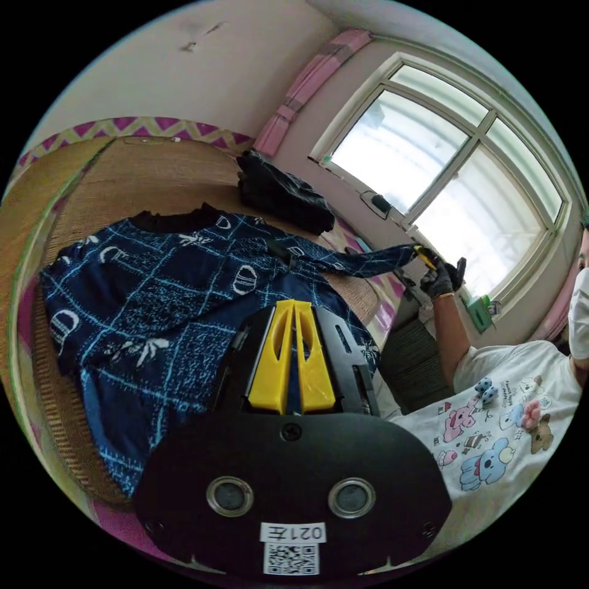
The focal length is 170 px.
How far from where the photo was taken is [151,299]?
20.0cm

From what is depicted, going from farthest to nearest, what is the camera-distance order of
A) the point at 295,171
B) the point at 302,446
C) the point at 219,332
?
the point at 295,171 > the point at 219,332 > the point at 302,446

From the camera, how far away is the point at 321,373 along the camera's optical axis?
0.07 meters

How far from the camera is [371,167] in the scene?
111.9 centimetres

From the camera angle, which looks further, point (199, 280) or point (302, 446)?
point (199, 280)

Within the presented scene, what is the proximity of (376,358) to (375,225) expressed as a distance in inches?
42.67

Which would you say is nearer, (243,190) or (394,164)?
(243,190)

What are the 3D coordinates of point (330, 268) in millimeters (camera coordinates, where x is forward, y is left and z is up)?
(526, -103, 98)

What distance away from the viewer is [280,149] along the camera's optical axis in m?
1.35

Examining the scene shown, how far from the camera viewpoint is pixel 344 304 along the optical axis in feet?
1.45

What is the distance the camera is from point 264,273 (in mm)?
354

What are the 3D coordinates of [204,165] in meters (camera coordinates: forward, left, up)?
(0.654, 0.476, 0.688)

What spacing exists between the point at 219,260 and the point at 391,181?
147.4 centimetres

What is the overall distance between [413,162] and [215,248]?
1569mm

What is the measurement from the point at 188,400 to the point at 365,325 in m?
0.45

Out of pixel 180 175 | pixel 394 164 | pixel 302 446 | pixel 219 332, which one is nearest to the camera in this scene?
pixel 302 446

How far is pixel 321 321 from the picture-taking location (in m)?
0.10

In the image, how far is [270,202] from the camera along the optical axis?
20.73 inches

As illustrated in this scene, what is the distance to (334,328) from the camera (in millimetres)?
95

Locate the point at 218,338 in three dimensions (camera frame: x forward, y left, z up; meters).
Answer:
(0.221, 0.108, -0.053)

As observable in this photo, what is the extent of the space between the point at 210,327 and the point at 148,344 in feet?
0.29

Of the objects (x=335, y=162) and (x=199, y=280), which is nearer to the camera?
(x=199, y=280)

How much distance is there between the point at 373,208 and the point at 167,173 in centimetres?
126.9
